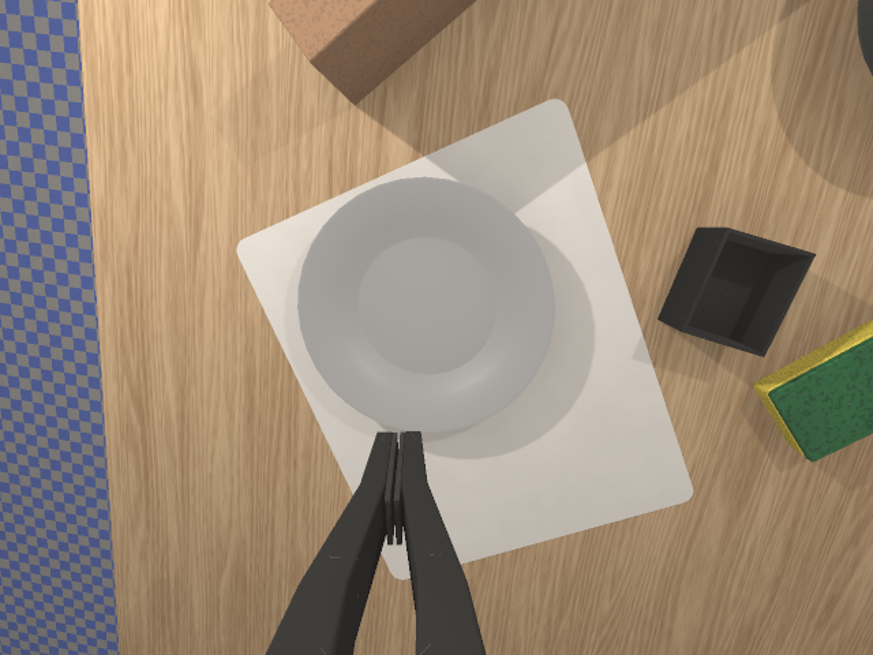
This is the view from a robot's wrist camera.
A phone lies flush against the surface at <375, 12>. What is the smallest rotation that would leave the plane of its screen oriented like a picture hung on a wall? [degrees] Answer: 1
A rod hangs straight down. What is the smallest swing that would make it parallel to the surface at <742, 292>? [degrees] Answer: 88
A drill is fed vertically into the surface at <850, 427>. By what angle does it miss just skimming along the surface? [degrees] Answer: 90
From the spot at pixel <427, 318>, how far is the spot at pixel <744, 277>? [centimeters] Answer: 24.0
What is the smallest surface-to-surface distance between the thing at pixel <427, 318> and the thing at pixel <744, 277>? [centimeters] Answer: 8.2
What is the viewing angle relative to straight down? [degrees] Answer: 14
